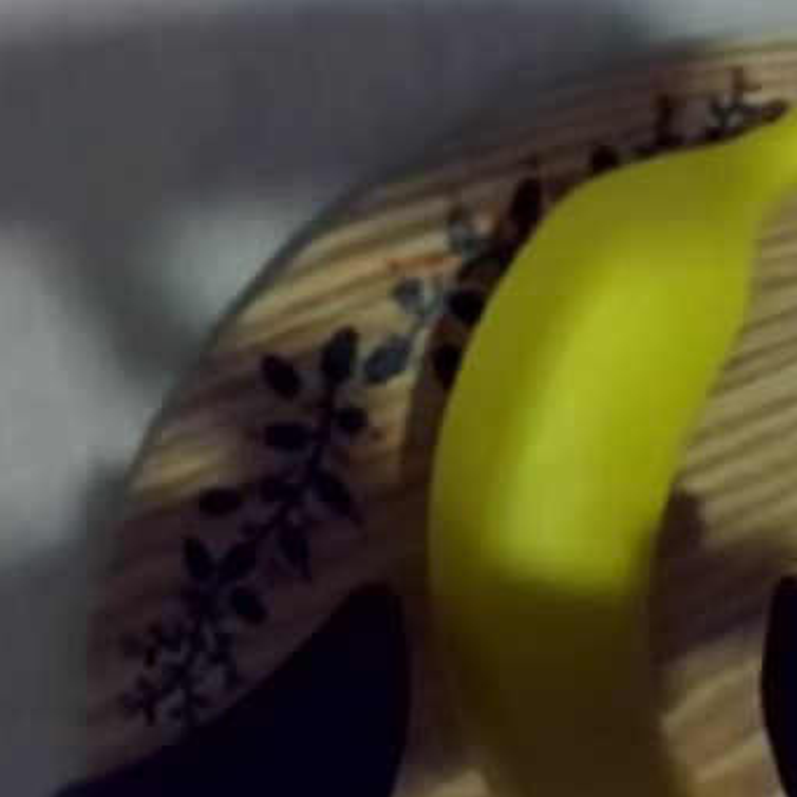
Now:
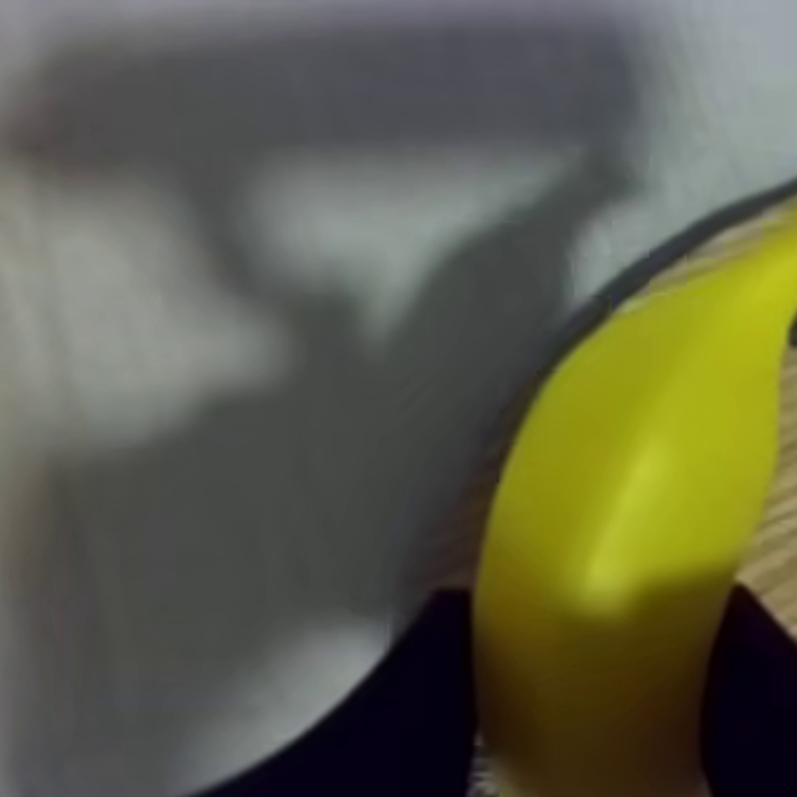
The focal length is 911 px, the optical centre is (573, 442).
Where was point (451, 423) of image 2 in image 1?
[155, 360]
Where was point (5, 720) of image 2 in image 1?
out of view
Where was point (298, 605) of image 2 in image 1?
out of view
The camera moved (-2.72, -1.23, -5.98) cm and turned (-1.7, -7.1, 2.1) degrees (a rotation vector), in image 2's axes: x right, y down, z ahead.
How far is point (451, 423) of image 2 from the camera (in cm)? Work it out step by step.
In image 1: (155, 360)
Lens distortion: too large to triangulate
Depth ≈ 21.8 cm
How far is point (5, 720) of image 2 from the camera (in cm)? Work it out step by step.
In image 1: out of view, so can't triangulate
Depth ≈ 22.9 cm
